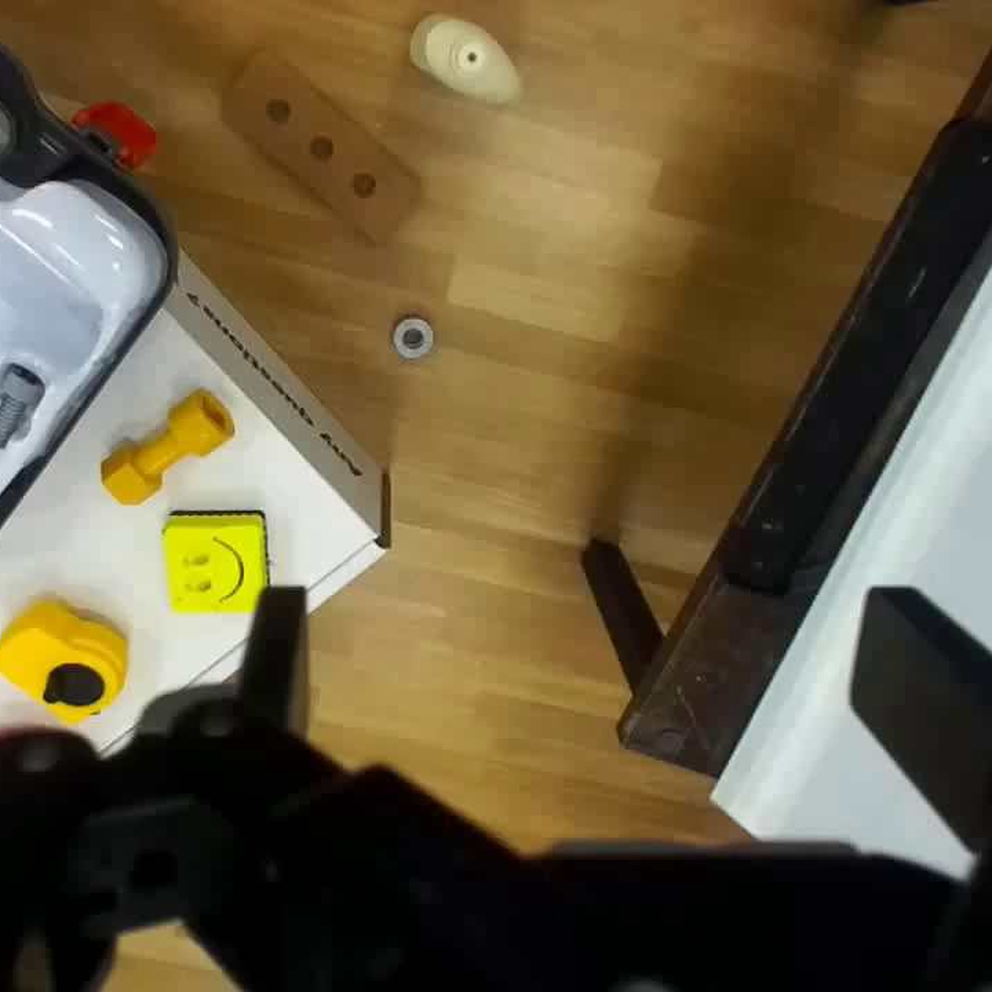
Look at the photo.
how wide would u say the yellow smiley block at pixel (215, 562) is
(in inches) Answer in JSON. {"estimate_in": 2}
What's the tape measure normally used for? measuring lengths
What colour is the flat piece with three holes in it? It's brown.
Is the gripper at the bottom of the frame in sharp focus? No, it's dark and blurry.
